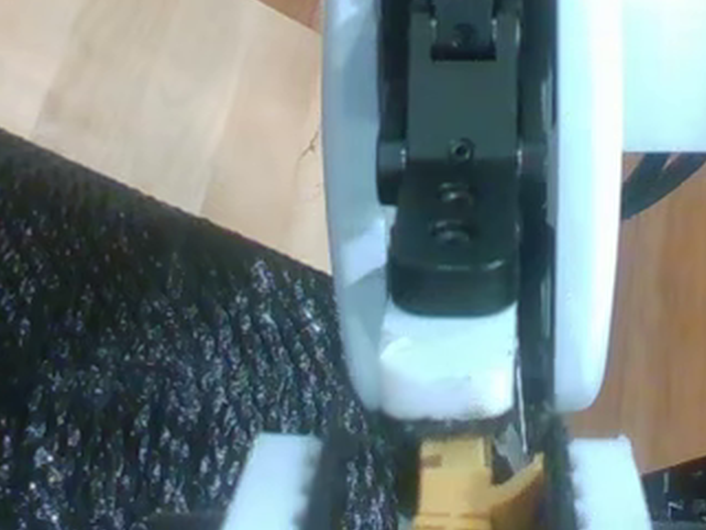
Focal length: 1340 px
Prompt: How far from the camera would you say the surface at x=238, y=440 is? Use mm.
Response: around 543 millimetres

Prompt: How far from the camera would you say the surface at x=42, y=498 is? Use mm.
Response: around 494 millimetres

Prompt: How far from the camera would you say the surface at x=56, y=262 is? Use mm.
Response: around 521 millimetres

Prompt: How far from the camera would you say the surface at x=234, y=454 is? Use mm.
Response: around 540 millimetres

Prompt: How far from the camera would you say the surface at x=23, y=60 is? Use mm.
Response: around 658 millimetres

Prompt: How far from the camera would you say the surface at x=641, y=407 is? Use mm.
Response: around 1964 millimetres

